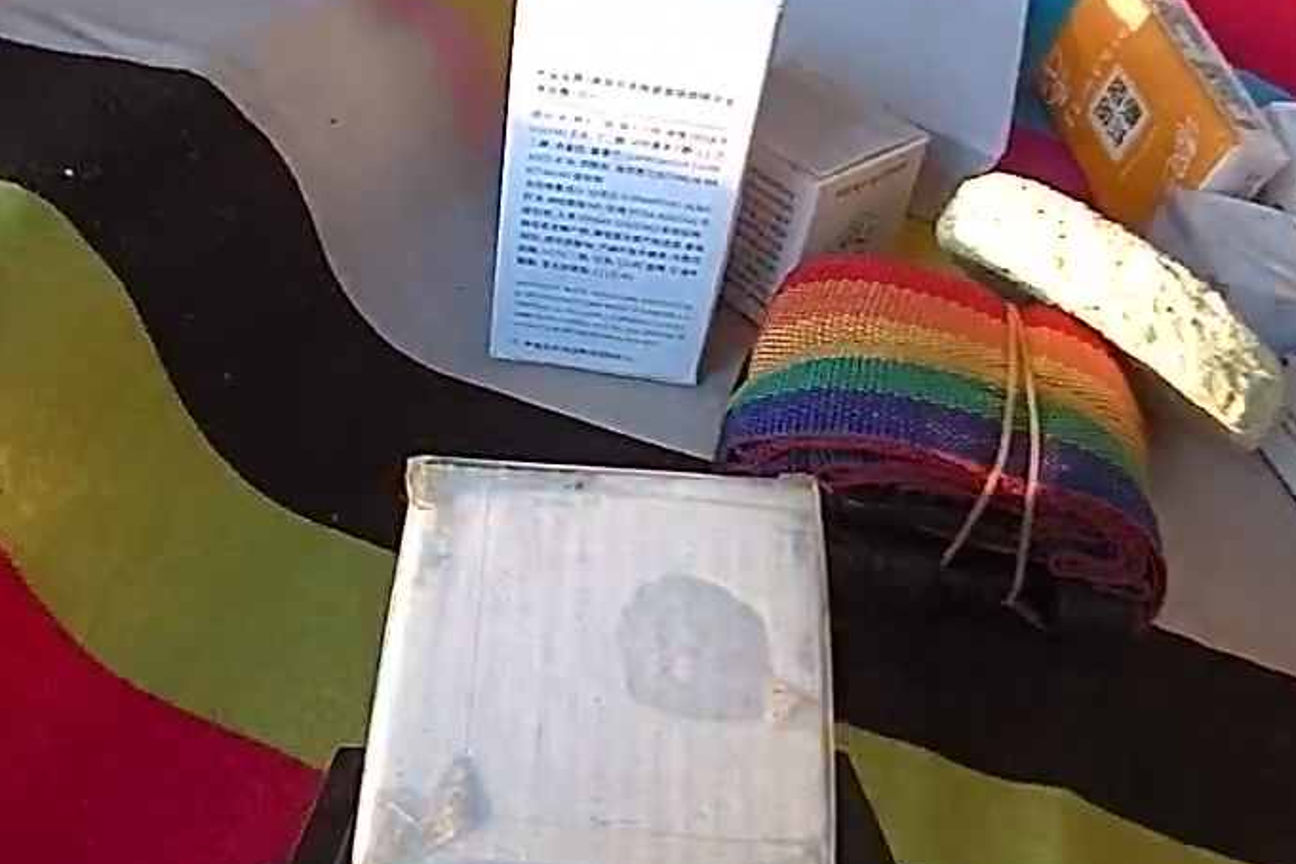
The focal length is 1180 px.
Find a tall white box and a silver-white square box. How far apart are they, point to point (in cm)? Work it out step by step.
Tall white box: pixel (636, 157), depth ≈ 19.1 cm
Silver-white square box: pixel (608, 680), depth ≈ 10.2 cm
Difference in the image plane ≈ 7.1 cm
Depth difference = 19.1 − 10.2 = 8.9 cm
Straight-line distance = √(difference in the image plane² + depth difference²) = √(7.1² + 8.9²) = 11.4 cm
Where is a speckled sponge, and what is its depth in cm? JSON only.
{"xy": [1112, 299], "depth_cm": 18.1}
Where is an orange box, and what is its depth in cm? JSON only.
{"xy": [1150, 90], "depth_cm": 26.4}
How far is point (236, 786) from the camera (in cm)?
15.5
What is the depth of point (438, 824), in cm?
9.4
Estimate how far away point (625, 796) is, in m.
0.10
